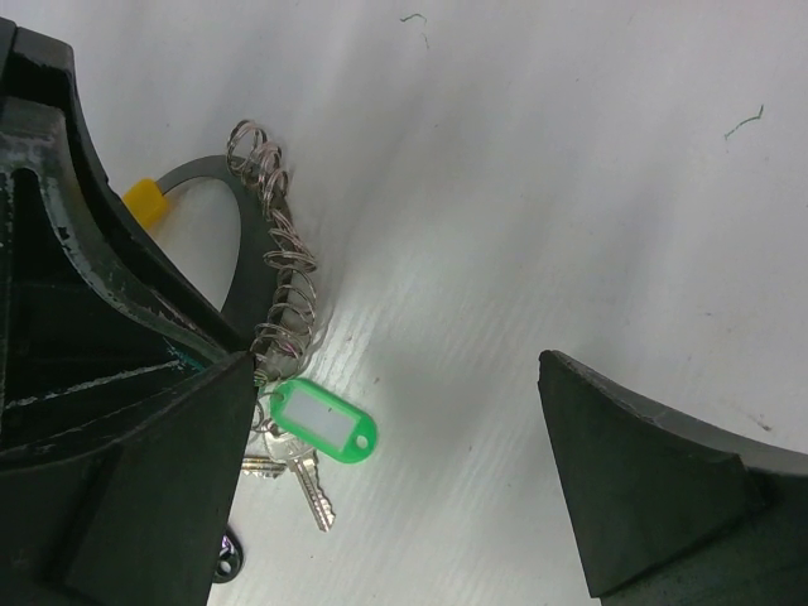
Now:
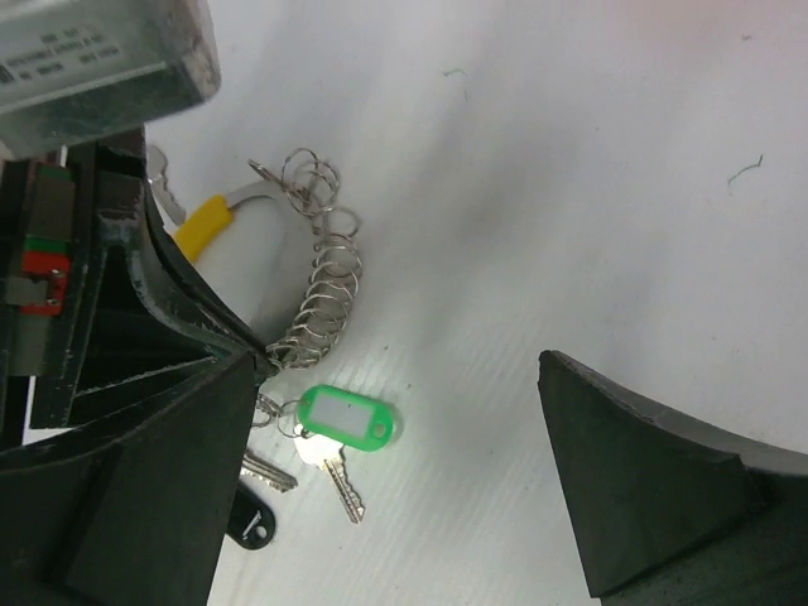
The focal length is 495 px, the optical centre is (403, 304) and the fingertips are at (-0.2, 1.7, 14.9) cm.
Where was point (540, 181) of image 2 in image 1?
[515, 142]
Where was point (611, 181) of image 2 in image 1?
[595, 139]
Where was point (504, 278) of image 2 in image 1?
[478, 256]
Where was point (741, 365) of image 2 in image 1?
[738, 343]
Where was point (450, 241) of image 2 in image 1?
[417, 218]
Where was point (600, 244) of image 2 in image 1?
[584, 213]
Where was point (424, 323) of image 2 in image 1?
[392, 310]
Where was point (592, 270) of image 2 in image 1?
[576, 243]
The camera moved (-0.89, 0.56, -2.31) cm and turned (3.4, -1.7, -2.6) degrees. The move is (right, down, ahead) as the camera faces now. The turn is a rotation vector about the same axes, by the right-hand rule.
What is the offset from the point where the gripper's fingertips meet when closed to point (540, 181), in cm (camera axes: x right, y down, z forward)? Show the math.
Match in image 1: (515, 142)
Lens distortion: small
Without the rotation = (515, 142) rotated by (-3.4, 1.7, 2.6) degrees = (535, 178)
Shift in x = 535 − 540 = -5 px, too small to triangulate
Depth ≈ 22.2 cm
Right of the camera = (x − centre x) × depth / focal length = (540 − 403) × 22.2 / 495 = 6.1 cm
Down from the camera = (y − centre y) × depth / focal length = (181 − 304) × 22.2 / 495 = -5.5 cm
Offset = (right, down, depth) − fingertips = (6.1, -5.5, 22.2) − (-0.2, 1.7, 14.9) = (6.3, -7.2, 7.3) cm
Between the fingers? no
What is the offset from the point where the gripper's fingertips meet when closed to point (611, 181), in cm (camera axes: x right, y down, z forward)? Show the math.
Match in image 1: (595, 139)
Lens distortion: small
Without the rotation = (595, 139) rotated by (-3.4, 1.7, 2.6) degrees = (615, 178)
Shift in x = 615 − 611 = 4 px, too small to triangulate
Depth ≈ 21.5 cm
Right of the camera = (x − centre x) × depth / focal length = (611 − 403) × 21.5 / 495 = 9.0 cm
Down from the camera = (y − centre y) × depth / focal length = (181 − 304) × 21.5 / 495 = -5.3 cm
Offset = (right, down, depth) − fingertips = (9.0, -5.3, 21.5) − (-0.2, 1.7, 14.9) = (9.2, -7.0, 6.6) cm
Between the fingers? no
